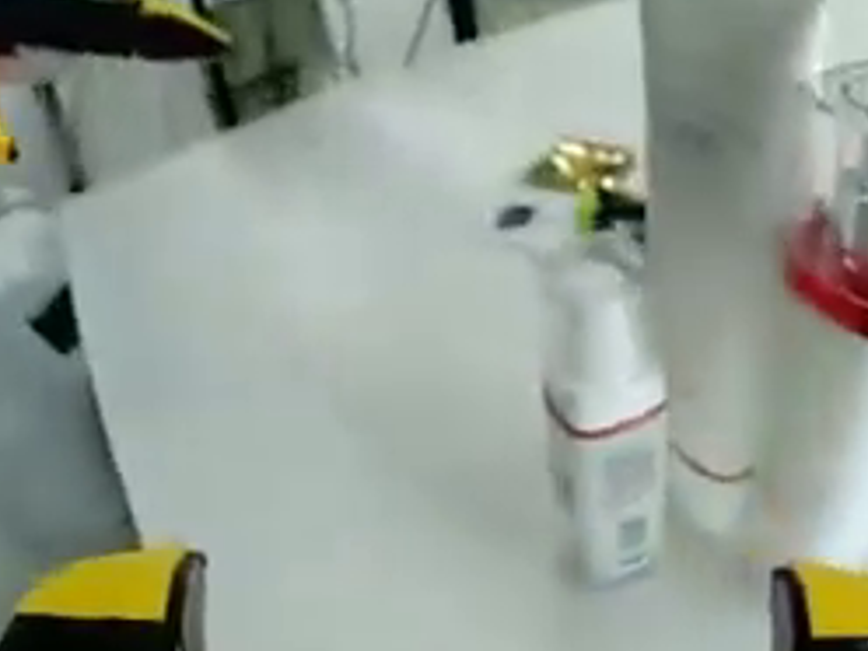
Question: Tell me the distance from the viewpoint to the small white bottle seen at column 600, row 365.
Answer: 17.3cm

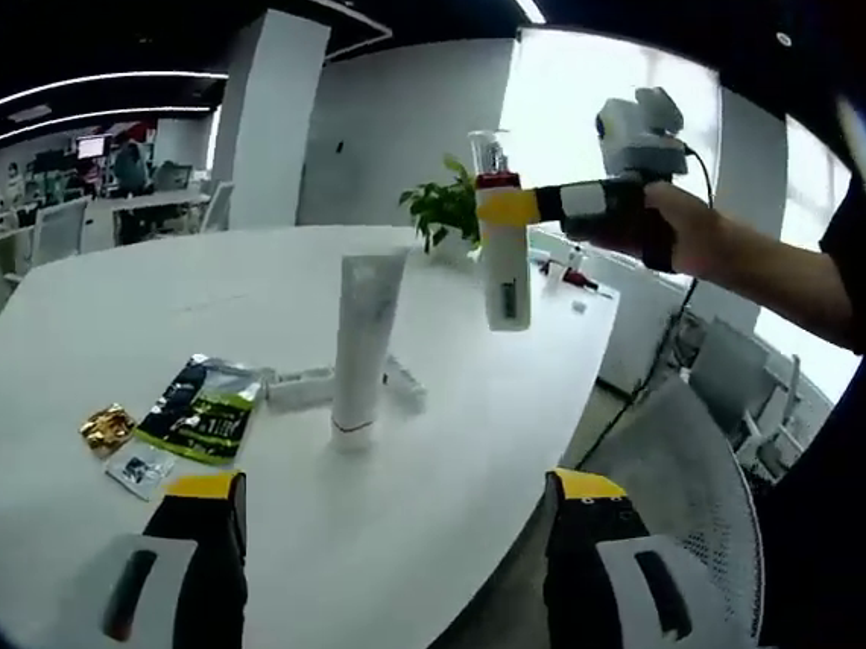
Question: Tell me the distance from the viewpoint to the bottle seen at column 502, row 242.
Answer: 23.4cm

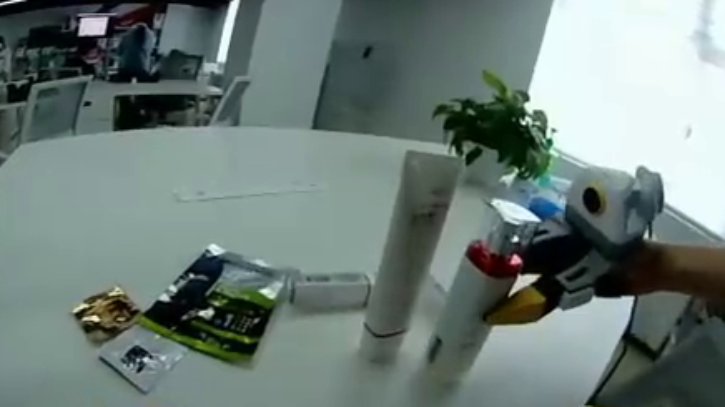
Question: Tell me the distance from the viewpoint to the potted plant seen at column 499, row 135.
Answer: 95.3cm

